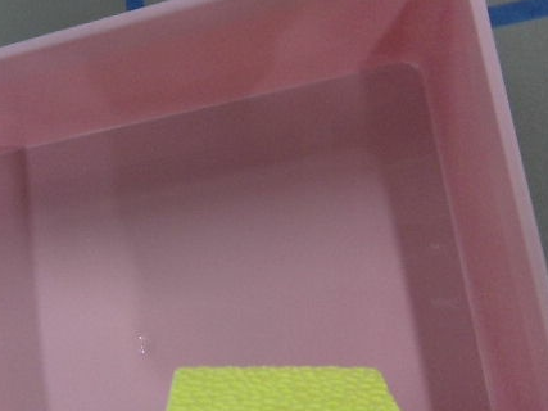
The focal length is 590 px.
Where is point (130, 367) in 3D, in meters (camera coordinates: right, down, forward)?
(-0.070, 0.079, 0.286)

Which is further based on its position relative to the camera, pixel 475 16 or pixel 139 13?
pixel 139 13

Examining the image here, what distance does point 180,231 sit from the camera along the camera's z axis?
28.5cm

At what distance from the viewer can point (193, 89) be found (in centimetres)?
26.5

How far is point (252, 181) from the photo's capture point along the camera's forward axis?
0.918 feet

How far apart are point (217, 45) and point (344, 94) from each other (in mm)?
74

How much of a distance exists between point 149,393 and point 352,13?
0.195 meters

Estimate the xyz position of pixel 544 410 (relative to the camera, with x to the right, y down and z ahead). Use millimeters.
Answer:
(81, 61, 185)

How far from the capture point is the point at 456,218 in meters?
0.261

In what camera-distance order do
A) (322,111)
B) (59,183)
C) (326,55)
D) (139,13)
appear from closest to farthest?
(139,13) < (326,55) < (322,111) < (59,183)

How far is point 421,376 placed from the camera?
10.39 inches

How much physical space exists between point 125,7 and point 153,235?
118 millimetres

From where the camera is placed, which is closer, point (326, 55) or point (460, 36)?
point (460, 36)

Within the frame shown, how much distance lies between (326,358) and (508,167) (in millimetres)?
134

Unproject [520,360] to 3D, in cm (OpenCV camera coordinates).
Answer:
(8.1, 5.1, 20.3)

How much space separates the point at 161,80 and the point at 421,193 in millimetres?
125

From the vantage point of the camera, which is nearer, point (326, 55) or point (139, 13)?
point (139, 13)

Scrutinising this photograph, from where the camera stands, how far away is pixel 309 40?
0.235m

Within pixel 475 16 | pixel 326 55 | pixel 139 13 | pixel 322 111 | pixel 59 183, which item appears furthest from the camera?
pixel 59 183

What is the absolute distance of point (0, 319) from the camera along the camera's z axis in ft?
0.984

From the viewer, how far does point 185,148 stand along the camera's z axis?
0.941ft

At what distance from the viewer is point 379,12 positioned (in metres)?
0.222

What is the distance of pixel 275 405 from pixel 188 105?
20.0 cm
